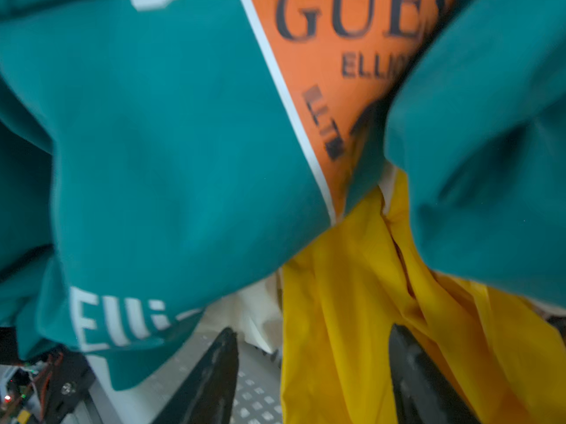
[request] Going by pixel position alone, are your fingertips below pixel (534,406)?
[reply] no
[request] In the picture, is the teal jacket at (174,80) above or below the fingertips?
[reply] above
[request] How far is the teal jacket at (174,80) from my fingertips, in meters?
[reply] roughly 0.091 meters
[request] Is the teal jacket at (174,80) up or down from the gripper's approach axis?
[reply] up
